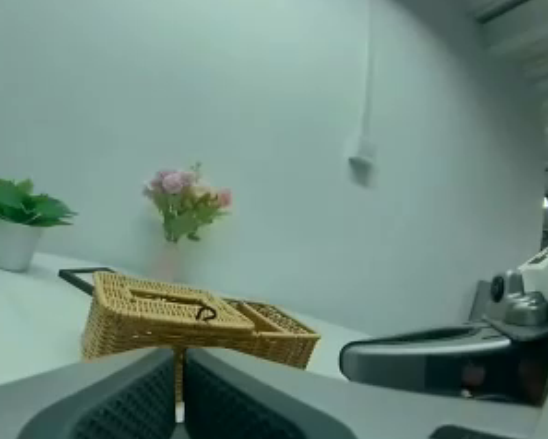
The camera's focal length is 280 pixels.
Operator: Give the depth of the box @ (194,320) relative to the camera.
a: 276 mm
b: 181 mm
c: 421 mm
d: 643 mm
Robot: a
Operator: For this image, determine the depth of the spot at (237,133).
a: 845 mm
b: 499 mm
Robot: a
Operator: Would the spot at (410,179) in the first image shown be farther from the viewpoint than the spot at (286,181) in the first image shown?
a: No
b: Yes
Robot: b
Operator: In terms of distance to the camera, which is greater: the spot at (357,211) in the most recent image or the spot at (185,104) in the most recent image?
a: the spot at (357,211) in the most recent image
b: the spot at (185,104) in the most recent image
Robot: a
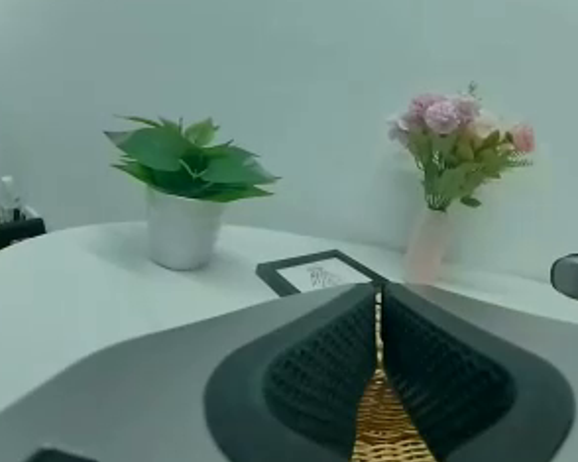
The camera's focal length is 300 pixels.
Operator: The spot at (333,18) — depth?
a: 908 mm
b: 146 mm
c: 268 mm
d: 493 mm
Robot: d
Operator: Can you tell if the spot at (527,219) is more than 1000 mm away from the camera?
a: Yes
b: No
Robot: b
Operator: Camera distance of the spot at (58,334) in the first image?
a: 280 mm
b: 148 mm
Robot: a
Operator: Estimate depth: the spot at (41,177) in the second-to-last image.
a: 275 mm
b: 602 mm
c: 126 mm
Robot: b
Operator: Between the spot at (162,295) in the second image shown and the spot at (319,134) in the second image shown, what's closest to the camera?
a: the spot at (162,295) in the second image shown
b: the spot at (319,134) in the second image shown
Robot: a
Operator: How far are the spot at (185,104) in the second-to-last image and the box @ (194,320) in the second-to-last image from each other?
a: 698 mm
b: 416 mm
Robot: a
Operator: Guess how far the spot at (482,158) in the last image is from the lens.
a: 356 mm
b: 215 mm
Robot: a
